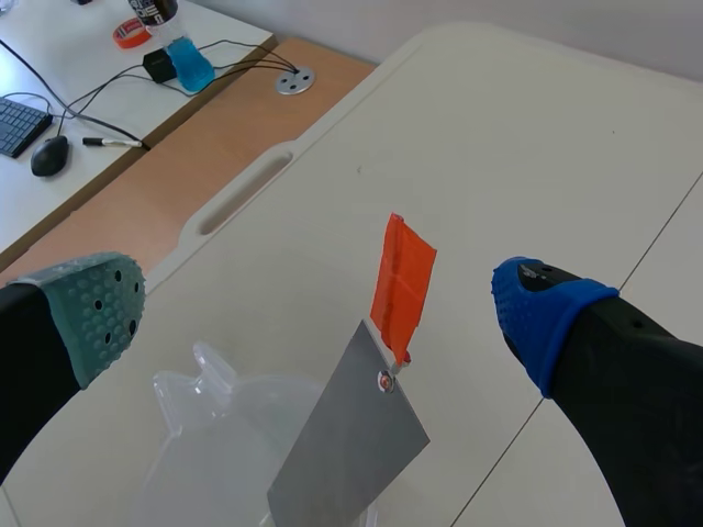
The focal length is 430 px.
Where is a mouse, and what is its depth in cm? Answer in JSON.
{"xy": [49, 158], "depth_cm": 78.2}
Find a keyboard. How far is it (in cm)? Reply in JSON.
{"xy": [23, 123], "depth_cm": 87.2}
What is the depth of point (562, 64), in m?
0.365
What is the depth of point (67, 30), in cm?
108.4
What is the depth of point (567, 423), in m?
0.231
